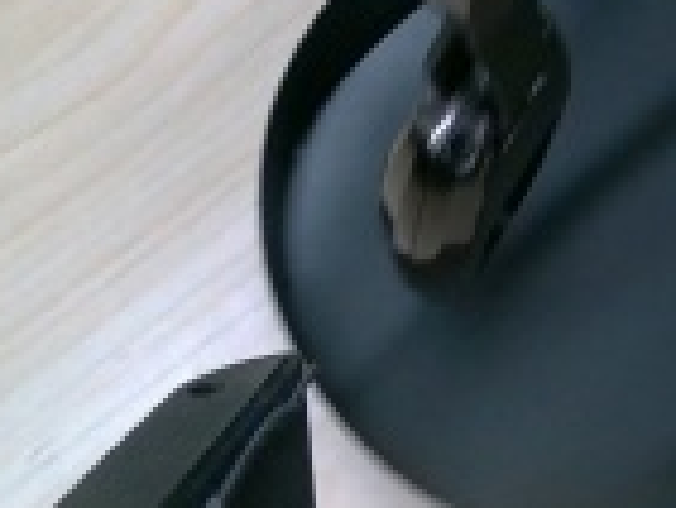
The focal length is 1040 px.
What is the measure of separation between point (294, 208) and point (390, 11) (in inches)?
2.09

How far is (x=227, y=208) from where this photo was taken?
0.266m

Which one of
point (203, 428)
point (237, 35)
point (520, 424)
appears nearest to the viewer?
point (203, 428)

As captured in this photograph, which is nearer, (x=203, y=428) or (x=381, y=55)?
(x=203, y=428)

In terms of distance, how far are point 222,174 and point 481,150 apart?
91mm

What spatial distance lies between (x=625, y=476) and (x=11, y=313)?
5.92 inches

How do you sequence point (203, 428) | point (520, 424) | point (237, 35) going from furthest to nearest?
1. point (237, 35)
2. point (520, 424)
3. point (203, 428)

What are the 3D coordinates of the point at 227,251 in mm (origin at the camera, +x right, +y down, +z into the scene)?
(-25, 0, 264)

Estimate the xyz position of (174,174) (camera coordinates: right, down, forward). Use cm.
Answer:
(-3.7, -1.8, 26.9)

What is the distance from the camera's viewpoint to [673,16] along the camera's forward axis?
263 millimetres

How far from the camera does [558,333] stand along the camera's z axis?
0.251 metres

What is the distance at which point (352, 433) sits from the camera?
24.9 centimetres

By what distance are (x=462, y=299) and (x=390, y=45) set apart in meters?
0.066

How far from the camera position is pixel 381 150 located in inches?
10.37

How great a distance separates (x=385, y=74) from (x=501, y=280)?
0.059 metres

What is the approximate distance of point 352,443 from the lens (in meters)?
0.252

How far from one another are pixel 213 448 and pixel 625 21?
21.3cm

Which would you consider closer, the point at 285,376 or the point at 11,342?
the point at 285,376

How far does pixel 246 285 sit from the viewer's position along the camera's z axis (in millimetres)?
262

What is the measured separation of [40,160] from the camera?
273 millimetres

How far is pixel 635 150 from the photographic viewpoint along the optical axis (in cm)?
25.7

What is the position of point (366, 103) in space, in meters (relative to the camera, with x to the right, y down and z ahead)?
(0.008, -0.037, 0.266)
